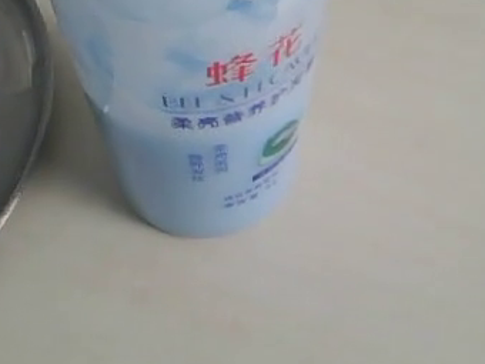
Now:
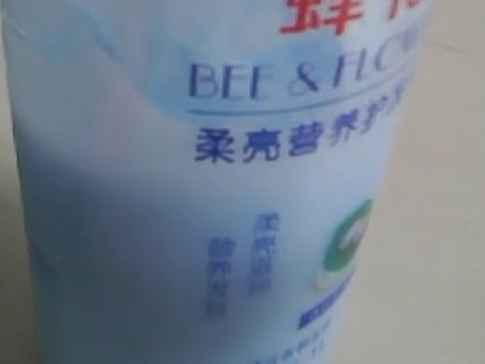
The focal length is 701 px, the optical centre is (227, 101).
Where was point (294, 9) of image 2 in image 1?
[212, 78]
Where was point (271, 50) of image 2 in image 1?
[203, 91]
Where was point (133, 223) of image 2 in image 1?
[147, 147]
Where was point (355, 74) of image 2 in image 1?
[257, 90]
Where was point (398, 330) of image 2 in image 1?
[344, 157]
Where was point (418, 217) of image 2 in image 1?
[379, 73]
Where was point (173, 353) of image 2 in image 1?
[179, 194]
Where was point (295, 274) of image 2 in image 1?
[243, 163]
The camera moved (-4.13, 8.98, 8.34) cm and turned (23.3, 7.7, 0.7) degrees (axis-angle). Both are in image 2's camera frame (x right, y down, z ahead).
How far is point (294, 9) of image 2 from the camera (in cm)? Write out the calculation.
Same point in image 1: (212, 78)
Lens distortion: small
Without the rotation = (212, 78) rotated by (-23.3, -7.7, -0.7) degrees = (112, 379)
Shift in y = 379 - 9 = 370 px
Pixels from centre = 379 - 101 = 278 px
Depth = (focal length * move down - pixels from centre * move ahead) / shift = (701 * 8.98 - 278 * 8.34) / 370 = (6294.98 - 2318.52) / 370 = 3976.46 / 370 = 10.7 cm
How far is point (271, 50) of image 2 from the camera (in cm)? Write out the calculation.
Same point in image 1: (203, 91)
Lens distortion: small
Without the rotation = (203, 91) rotated by (-23.3, -7.7, -0.7) degrees = (102, 395)
Shift in y = 395 - 50 = 345 px
Pixels from centre = 395 - 101 = 294 px
Depth = (focal length * move down - pixels from centre * move ahead) / shift = (701 * 8.98 - 294 * 8.34) / 345 = (6294.98 - 2451.96) / 345 = 3843.02 / 345 = 11.1 cm
